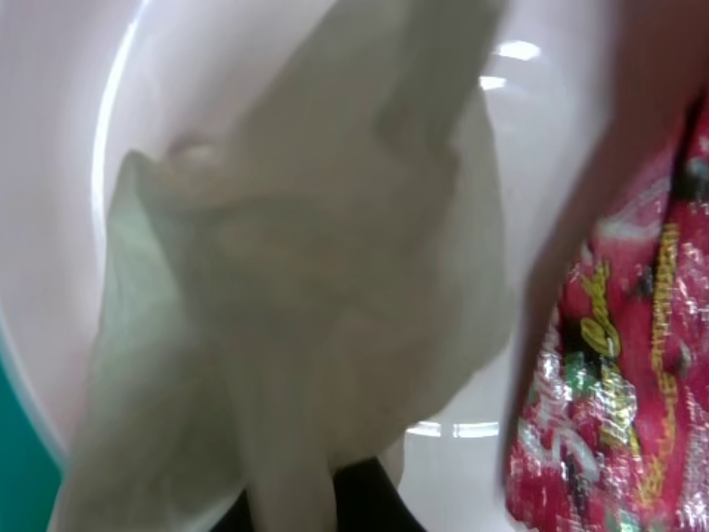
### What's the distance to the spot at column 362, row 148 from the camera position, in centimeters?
10.0 centimeters

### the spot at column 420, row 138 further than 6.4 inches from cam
no

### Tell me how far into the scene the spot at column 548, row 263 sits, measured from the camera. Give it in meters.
0.106 meters

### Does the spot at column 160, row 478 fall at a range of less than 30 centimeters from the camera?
yes

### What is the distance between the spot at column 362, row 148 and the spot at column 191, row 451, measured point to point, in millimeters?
79 millimeters

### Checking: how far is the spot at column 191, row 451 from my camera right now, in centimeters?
10.9 centimeters

